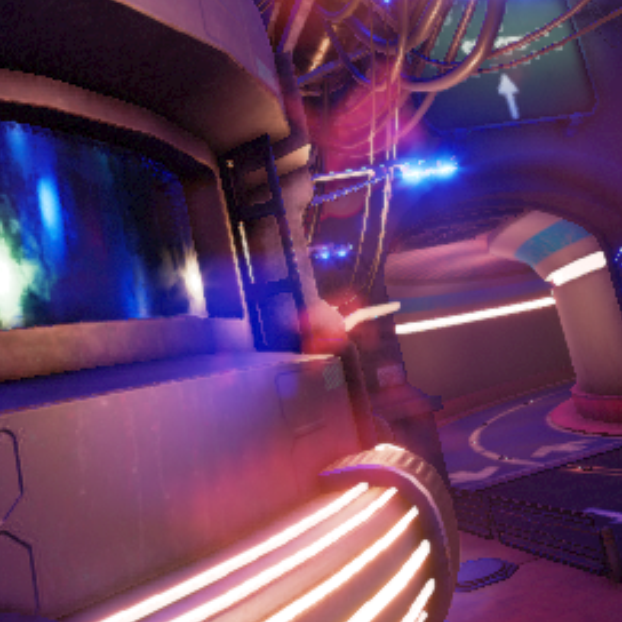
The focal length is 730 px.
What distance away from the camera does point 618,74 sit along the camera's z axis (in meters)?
29.1

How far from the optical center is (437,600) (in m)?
3.48

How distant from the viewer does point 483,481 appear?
101 ft

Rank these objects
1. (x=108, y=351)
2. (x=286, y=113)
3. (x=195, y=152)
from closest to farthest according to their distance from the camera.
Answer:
(x=108, y=351), (x=195, y=152), (x=286, y=113)

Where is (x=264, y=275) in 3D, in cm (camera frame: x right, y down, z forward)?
(-35, -30, 573)

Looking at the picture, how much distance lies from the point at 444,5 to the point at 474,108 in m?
19.3

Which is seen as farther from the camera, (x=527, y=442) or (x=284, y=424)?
(x=527, y=442)

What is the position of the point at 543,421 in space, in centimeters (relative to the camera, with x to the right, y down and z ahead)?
(1444, 663, 4540)

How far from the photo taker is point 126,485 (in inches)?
106

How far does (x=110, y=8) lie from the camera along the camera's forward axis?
10.4 ft

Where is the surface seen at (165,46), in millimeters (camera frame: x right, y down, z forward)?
(-721, -1337, 3595)

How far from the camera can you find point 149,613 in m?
2.24

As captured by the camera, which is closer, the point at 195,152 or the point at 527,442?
the point at 195,152

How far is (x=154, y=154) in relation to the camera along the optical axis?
4.31 meters

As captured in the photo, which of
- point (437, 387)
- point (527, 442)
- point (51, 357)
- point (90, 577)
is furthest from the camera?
point (437, 387)

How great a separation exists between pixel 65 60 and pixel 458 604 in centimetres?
1545

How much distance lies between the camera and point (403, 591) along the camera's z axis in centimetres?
306

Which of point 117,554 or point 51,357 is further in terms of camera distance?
point 51,357

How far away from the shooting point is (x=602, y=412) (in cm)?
3812

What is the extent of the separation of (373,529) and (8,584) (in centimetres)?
136

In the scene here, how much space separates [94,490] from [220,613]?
649mm

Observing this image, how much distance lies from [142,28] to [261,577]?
2470 millimetres

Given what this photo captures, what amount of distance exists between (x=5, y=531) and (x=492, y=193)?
2933 centimetres
